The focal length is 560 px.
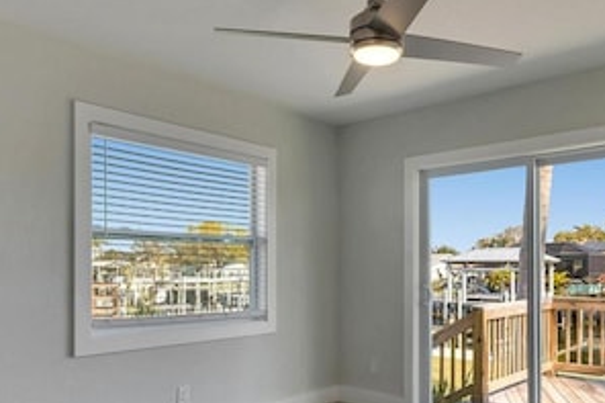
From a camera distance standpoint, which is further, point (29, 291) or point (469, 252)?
point (469, 252)

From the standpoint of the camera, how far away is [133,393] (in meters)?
3.47

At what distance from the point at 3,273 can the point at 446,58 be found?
2.46 meters

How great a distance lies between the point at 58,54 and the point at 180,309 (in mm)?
1713

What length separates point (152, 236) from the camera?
3729mm

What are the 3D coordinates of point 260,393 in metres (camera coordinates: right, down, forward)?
(-0.31, 1.48, 4.17)

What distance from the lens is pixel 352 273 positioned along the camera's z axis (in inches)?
188

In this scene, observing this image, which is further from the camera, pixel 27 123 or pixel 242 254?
pixel 242 254

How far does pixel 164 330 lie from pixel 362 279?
1753 millimetres

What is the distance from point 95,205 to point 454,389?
2.94 m

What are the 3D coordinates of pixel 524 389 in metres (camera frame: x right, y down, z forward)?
(1.66, 1.40, 3.88)

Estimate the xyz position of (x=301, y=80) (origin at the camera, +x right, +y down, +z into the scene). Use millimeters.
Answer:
(15, -791, 3903)

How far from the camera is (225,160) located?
13.7ft

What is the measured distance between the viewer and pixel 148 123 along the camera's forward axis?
3.70 metres

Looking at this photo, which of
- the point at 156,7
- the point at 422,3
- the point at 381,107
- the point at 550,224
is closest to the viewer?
the point at 422,3

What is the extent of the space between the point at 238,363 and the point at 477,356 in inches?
71.7

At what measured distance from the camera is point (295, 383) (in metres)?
4.43

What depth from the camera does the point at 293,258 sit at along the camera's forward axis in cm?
454

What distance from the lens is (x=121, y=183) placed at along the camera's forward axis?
362 cm

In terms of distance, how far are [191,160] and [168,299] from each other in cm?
97

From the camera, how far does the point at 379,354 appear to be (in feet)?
14.7

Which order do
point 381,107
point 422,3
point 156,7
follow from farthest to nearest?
point 381,107 → point 156,7 → point 422,3

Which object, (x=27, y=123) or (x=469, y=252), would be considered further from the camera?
(x=469, y=252)
